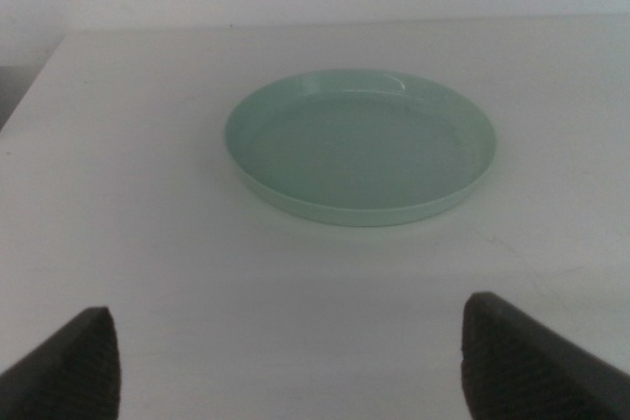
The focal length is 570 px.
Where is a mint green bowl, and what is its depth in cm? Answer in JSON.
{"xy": [361, 145], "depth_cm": 41.4}
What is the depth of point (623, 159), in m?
0.395
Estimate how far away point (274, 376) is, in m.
0.262
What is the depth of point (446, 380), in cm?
25.8
